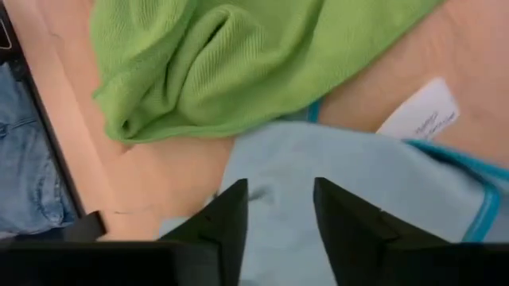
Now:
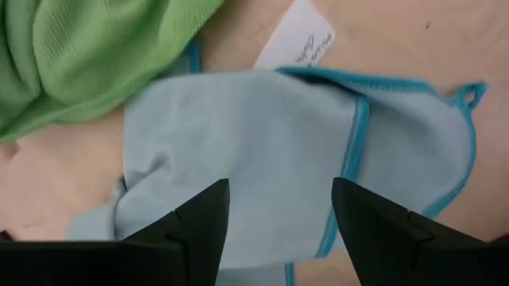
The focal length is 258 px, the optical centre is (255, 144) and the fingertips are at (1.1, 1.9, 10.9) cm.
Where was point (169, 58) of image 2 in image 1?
[298, 105]
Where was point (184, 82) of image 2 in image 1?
[306, 129]
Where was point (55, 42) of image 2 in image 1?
[206, 74]
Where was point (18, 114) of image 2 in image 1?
[150, 121]
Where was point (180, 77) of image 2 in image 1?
[303, 124]
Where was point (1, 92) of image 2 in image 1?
[147, 102]
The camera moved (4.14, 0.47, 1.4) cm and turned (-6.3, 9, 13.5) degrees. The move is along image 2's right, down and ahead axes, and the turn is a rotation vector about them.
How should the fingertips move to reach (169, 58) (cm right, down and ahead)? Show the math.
In image 1: (298, 105)
Lens distortion: small
With the camera's turn undone = (298, 105) rotated by (6.3, -9, -13.5) degrees = (244, 72)
Parallax in x = 244 - 169 = 75 px
Pixels from centre = 244 - 255 = -11 px
Depth = (focal length * move right - pixels from centre * move ahead) / parallax = (258 * 4.14 - (-11) * 1.4) / 75 = (1068.12 - (-15.4)) / 75 = 1083.52 / 75 = 14.4 cm
Right of the camera = (x - centre x) * depth / focal length = (169 - 255) * 14.4 / 258 = -4.8 cm
Down from the camera = (y - centre y) * depth / focal length = (58 - 144) * 14.4 / 258 = -4.8 cm
Offset = (right, down, depth) - fingertips = (-4.8, -4.8, 14.4) - (1.1, 1.9, 10.9) = (-5.9, -6.7, 3.5) cm
Would the fingertips close on that exact spot? no
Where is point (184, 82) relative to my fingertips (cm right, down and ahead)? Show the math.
In image 1: (306, 129)
Lens distortion: small
With the camera's turn undone = (306, 129) rotated by (6.3, -9, -13.5) degrees = (257, 94)
Parallax in x = 257 - 184 = 73 px
Pixels from centre = 257 - 255 = 2 px
Depth = (focal length * move right - pixels from centre * move ahead) / parallax = (258 * 4.14 - 2 * 1.4) / 73 = (1068.12 - 2.8) / 73 = 1065.32 / 73 = 14.6 cm
Right of the camera = (x - centre x) * depth / focal length = (184 - 255) * 14.6 / 258 = -4.0 cm
Down from the camera = (y - centre y) * depth / focal length = (82 - 144) * 14.6 / 258 = -3.5 cm
Offset = (right, down, depth) - fingertips = (-4.0, -3.5, 14.6) - (1.1, 1.9, 10.9) = (-5.1, -5.4, 3.7) cm
Would the fingertips close on that exact spot? no
